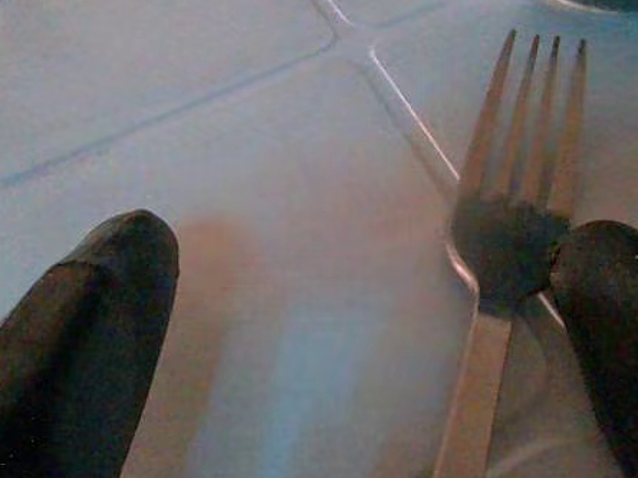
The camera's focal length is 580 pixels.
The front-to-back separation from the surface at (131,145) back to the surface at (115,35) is 2.5 centimetres.
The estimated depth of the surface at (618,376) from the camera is 7.9 centimetres.
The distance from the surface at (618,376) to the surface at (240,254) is 7.0 centimetres.
